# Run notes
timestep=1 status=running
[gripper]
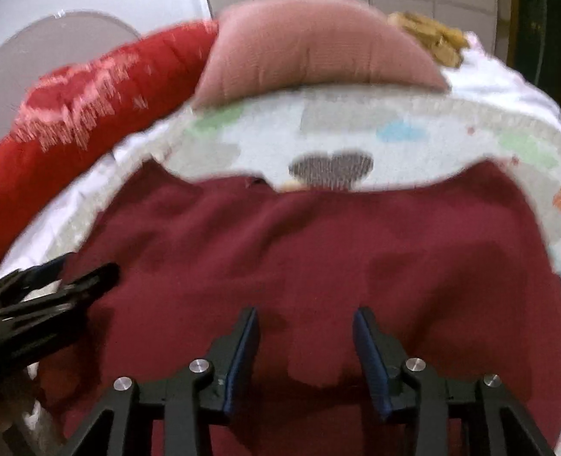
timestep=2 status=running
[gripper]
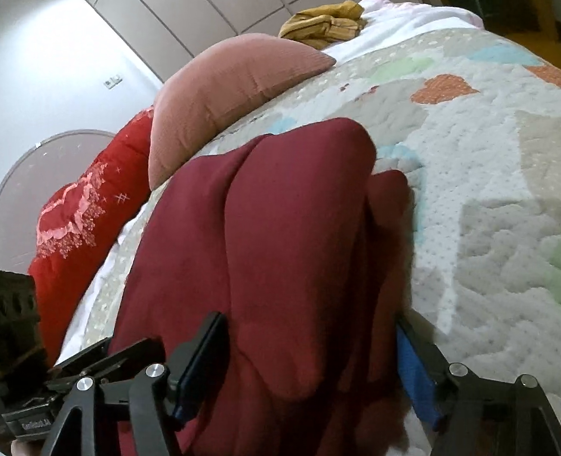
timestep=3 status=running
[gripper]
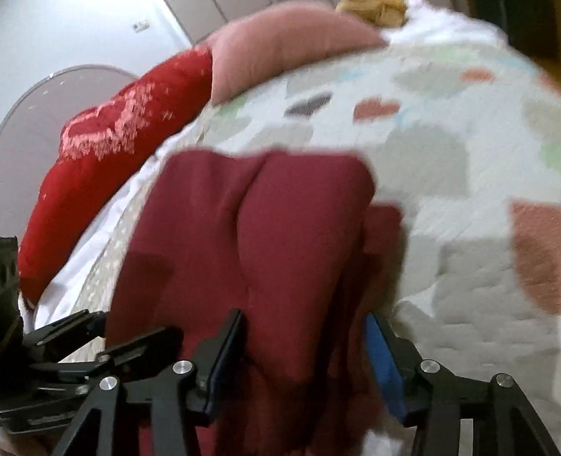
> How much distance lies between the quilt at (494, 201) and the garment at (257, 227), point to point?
Around 6.8 inches
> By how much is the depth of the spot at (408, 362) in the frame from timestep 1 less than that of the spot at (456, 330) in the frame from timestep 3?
1.9 inches
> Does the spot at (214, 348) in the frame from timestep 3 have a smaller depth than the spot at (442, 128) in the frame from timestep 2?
Yes
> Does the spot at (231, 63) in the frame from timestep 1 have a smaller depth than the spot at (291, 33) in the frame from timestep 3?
Yes
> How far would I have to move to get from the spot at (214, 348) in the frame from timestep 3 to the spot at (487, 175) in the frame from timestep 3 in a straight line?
Around 8.9 inches
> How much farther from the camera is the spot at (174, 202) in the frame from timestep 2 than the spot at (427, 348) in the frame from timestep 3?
2.6 inches
